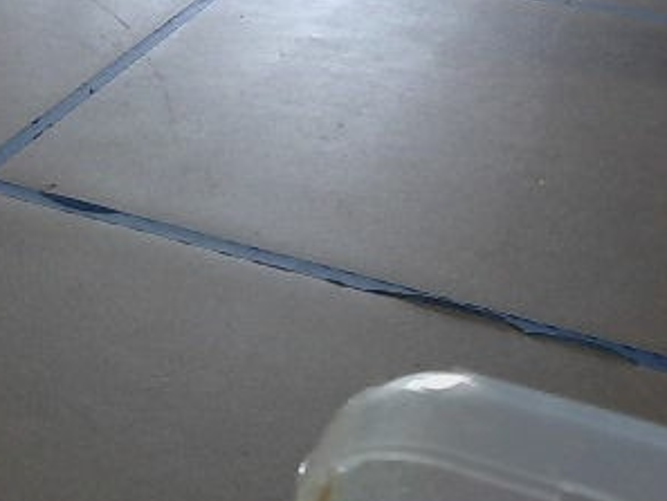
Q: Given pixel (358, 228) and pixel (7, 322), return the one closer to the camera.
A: Pixel (7, 322)
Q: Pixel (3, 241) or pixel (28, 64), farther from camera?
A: Pixel (28, 64)
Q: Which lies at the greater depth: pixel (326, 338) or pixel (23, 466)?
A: Pixel (326, 338)
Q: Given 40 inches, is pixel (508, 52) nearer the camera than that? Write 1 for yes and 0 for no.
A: 1
